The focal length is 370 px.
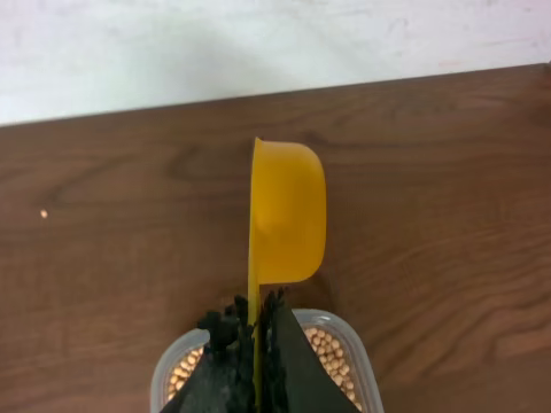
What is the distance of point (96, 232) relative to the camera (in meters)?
0.372

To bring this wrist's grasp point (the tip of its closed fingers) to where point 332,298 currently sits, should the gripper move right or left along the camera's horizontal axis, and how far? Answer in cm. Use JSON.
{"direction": "right", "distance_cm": 6.2}

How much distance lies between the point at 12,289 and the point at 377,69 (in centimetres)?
48.5

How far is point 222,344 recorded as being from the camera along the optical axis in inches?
3.05

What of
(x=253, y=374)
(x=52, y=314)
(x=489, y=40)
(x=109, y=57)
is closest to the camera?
(x=253, y=374)

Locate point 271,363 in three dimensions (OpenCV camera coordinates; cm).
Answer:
(-0.1, 2.9, 7.0)

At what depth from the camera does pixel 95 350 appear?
0.323 m

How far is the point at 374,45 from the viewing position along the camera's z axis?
0.450 metres

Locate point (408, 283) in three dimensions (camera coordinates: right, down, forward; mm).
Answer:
(137, 81, 397)

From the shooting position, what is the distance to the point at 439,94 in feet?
1.745

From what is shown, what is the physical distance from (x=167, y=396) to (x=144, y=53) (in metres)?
0.316

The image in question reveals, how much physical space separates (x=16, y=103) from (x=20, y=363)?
0.261 m

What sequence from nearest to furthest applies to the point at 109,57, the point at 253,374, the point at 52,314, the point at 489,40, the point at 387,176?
the point at 253,374 < the point at 52,314 < the point at 109,57 < the point at 387,176 < the point at 489,40

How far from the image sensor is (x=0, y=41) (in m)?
0.314

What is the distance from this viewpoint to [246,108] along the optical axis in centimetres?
47.1

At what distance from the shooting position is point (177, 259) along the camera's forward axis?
37.1cm

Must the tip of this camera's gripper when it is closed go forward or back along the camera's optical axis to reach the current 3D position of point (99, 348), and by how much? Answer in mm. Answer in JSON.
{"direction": "forward", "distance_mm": 230}

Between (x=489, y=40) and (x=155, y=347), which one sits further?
(x=489, y=40)

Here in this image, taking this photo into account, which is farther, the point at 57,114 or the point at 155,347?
the point at 57,114

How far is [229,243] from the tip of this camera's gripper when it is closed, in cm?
29.5

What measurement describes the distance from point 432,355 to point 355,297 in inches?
3.46

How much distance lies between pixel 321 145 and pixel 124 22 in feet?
0.829

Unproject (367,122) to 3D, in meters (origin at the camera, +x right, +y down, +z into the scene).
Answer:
(0.118, -0.109, 0.489)

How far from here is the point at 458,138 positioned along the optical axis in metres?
0.501

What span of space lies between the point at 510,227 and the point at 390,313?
19.0 centimetres

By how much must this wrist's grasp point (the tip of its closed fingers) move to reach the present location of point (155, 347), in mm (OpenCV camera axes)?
(-103, 93, 237)

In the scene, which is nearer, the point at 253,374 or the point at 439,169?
the point at 253,374
